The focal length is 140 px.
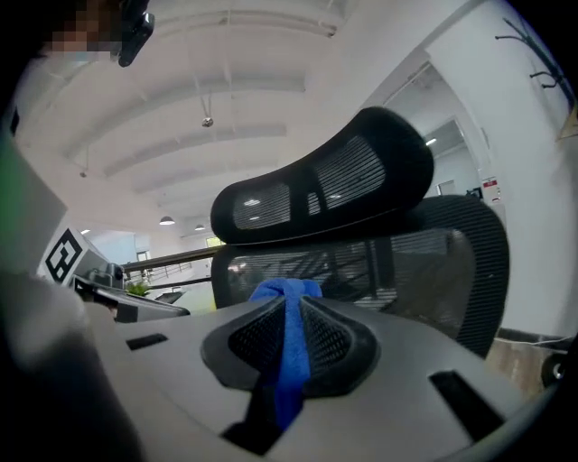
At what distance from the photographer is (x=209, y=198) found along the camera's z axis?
17.272ft

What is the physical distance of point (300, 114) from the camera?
2.390 m

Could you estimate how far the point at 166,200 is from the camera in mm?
4361

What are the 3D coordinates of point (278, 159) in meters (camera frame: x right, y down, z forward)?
(-0.472, -2.408, 4.316)

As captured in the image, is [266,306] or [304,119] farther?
[304,119]

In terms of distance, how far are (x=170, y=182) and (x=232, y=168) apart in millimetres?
2274

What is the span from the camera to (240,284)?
274mm

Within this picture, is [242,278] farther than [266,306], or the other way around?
[242,278]

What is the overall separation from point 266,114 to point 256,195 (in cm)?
341.4

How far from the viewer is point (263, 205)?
0.825ft

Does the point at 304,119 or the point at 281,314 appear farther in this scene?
the point at 304,119

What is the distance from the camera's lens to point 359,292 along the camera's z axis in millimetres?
160

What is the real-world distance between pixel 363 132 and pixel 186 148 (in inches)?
166.67

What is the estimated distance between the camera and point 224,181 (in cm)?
469.1

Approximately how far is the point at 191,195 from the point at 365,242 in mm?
6315

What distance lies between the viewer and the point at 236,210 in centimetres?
26.7

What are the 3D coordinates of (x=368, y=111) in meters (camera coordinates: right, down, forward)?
(0.088, -0.139, 0.118)
